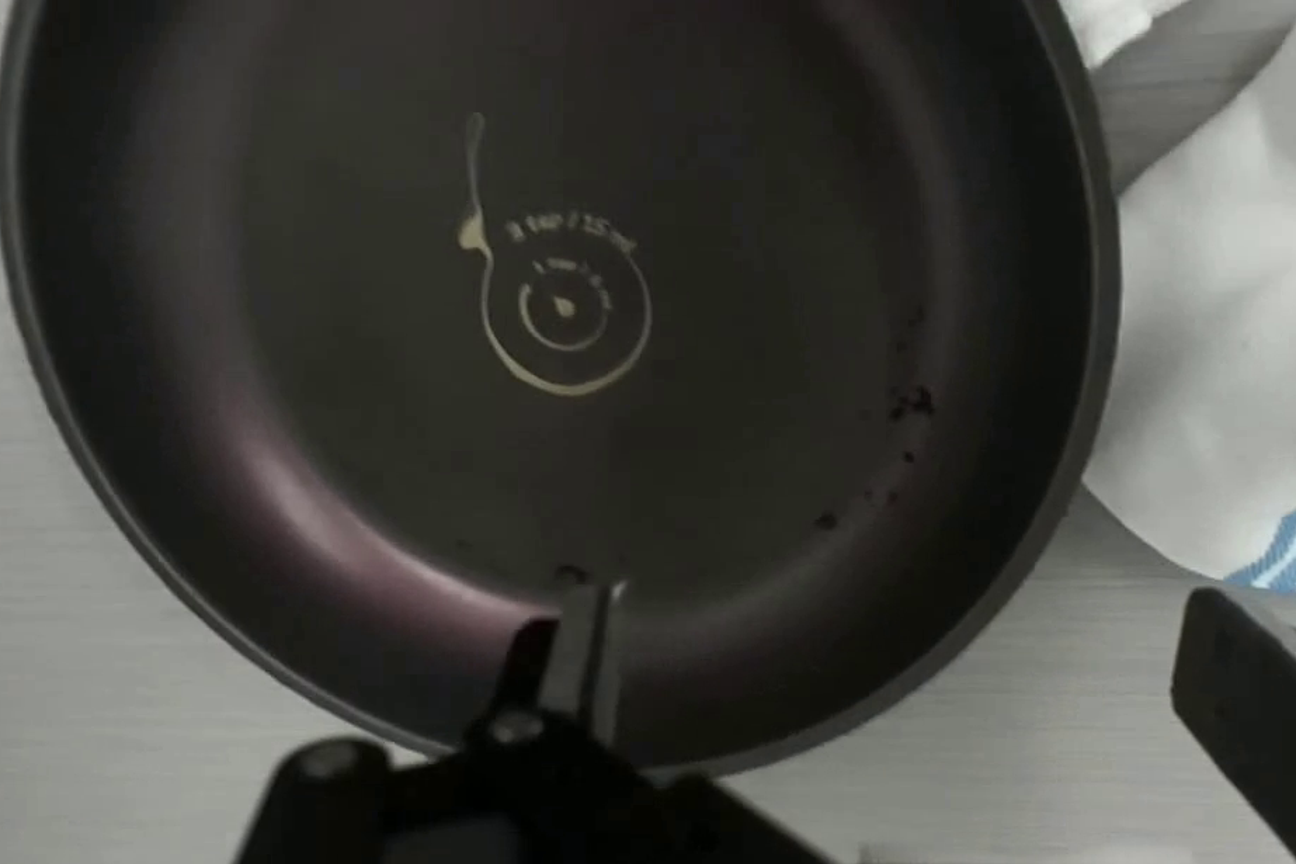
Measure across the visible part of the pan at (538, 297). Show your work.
Real size ≈ 31.7 cm
Edges: (41, 385), (1105, 385)
Size in the image = 1105 − 41 = 1064 px
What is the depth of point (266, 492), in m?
0.368
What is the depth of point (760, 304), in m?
0.330
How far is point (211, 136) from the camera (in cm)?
33.2
